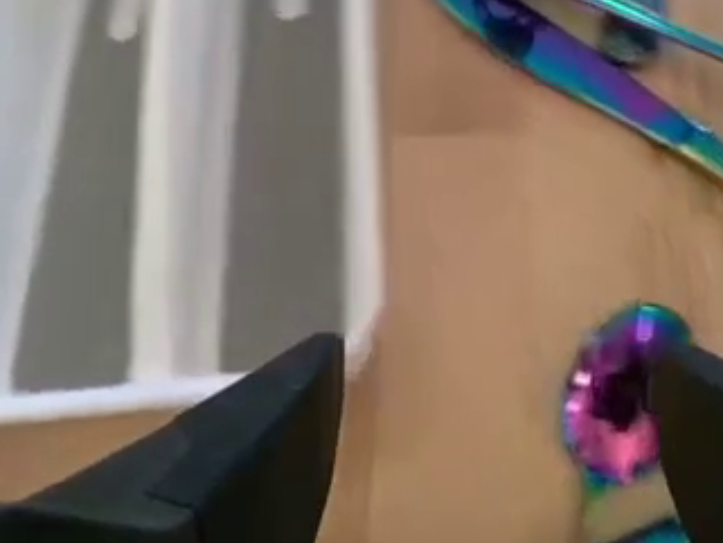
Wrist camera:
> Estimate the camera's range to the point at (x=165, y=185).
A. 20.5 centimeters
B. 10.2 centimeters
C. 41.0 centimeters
A
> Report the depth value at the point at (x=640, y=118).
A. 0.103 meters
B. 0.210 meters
B
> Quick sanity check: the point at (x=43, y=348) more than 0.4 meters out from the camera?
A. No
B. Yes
A
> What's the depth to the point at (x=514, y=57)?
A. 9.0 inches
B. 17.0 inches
A
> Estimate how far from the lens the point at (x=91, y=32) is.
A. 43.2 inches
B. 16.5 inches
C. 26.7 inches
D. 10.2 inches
D
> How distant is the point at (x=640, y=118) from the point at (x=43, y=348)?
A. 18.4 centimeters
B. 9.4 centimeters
A
